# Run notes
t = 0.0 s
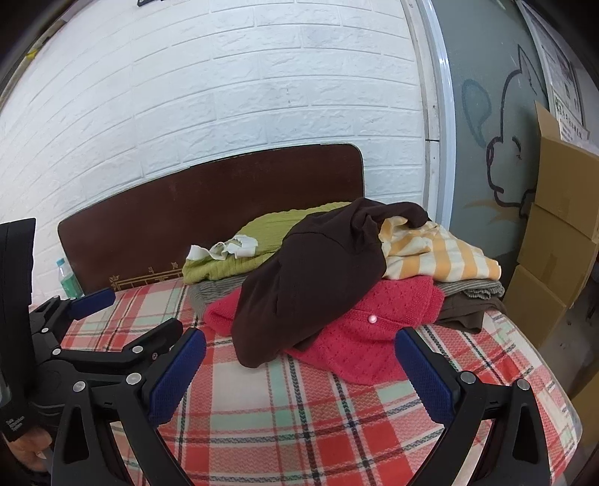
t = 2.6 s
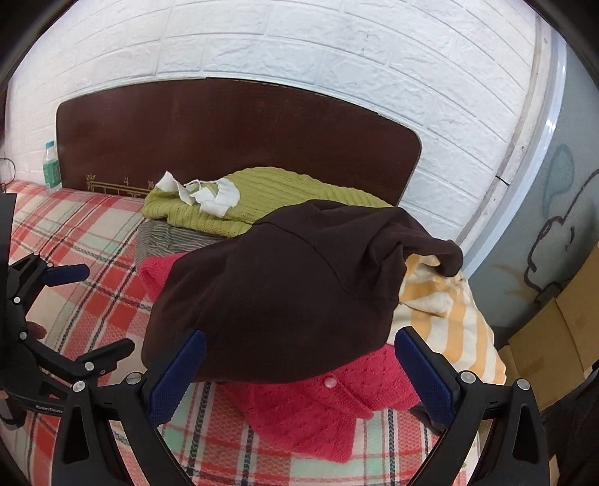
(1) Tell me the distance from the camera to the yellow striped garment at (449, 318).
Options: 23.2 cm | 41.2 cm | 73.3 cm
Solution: 23.2 cm
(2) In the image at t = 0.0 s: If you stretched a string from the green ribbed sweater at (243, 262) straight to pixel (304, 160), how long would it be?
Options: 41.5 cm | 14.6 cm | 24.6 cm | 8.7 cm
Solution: 24.6 cm
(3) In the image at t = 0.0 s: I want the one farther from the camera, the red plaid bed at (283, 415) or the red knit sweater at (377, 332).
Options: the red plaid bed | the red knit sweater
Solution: the red knit sweater
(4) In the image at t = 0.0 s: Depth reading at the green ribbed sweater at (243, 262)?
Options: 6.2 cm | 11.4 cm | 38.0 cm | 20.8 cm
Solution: 38.0 cm
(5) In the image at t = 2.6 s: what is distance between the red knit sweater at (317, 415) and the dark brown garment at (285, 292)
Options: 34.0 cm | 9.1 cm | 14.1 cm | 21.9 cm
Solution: 14.1 cm
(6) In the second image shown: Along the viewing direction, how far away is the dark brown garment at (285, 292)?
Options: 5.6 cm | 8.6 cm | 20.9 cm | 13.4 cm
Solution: 13.4 cm
